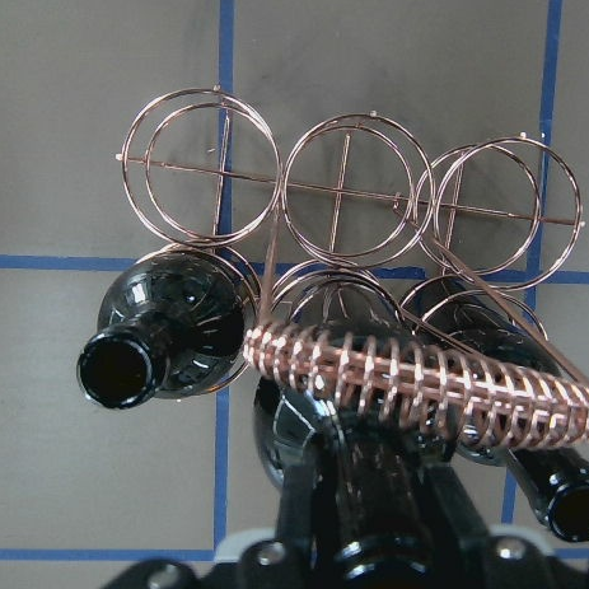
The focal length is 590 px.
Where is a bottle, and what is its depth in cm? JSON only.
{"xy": [168, 337], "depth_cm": 22.1}
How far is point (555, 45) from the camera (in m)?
0.432
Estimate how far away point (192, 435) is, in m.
0.465
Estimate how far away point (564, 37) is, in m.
0.431
